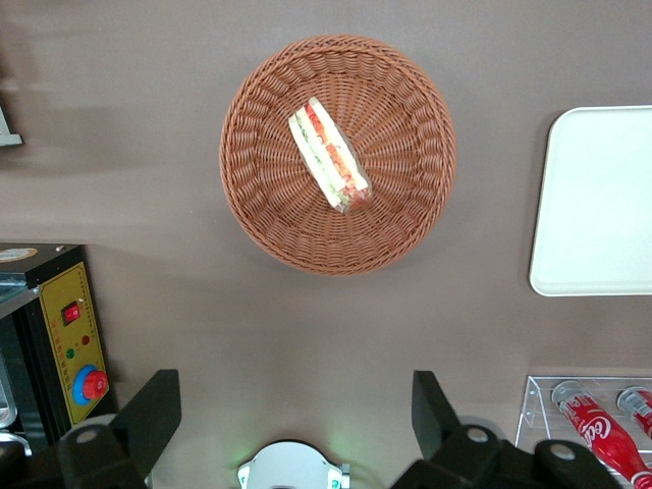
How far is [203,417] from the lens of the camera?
2.269ft

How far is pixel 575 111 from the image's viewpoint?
50.7cm

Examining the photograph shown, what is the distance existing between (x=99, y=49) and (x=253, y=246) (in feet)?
1.06

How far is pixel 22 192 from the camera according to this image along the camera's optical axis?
571mm

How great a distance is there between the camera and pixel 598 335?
615 millimetres

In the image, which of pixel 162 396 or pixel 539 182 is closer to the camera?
pixel 162 396

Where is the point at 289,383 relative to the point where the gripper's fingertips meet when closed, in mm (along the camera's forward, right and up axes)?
(499, -53, -172)

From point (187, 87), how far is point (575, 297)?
0.63 m

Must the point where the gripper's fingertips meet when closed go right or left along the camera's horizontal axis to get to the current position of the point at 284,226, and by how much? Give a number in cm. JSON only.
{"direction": "left", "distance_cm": 5.0}

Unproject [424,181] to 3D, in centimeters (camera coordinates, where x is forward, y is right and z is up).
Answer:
(51.8, 12.5, 8.9)

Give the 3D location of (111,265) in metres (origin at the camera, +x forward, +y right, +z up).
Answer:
(0.604, -0.334, -0.024)

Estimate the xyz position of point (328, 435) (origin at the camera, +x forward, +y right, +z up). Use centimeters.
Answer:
(69.6, 0.0, -32.8)

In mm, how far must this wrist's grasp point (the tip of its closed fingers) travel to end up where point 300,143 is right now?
360

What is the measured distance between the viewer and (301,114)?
48.8cm

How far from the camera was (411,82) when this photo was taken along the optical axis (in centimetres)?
45.9

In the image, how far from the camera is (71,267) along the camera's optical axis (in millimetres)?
564

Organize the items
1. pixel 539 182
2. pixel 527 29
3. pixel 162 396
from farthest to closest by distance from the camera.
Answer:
1. pixel 539 182
2. pixel 527 29
3. pixel 162 396

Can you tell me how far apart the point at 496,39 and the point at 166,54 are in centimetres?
41.9

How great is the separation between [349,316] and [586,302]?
1.183 feet

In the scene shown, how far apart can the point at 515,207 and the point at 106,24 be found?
23.34 inches

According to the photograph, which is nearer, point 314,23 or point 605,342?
point 314,23

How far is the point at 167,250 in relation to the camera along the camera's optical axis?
0.59 meters

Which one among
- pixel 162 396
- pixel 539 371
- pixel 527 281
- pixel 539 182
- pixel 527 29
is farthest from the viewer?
pixel 539 371

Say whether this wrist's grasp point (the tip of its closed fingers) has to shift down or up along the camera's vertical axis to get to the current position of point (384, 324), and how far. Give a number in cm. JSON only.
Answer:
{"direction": "down", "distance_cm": 6.5}

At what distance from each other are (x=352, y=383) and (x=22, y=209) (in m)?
0.57

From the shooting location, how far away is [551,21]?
481 mm
